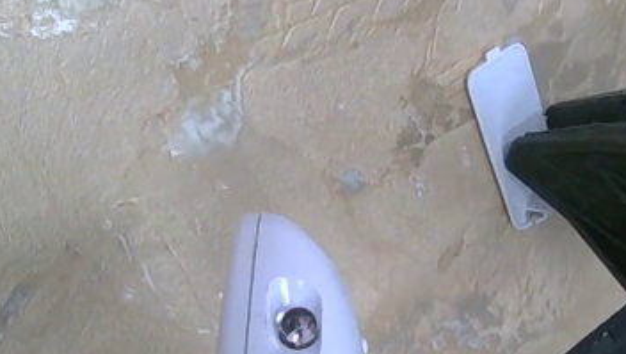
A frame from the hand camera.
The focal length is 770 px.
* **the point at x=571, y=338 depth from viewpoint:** 29 centimetres
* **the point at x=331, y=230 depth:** 22 centimetres
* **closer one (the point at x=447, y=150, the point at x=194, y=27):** The point at x=194, y=27
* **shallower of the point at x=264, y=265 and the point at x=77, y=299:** The point at x=264, y=265
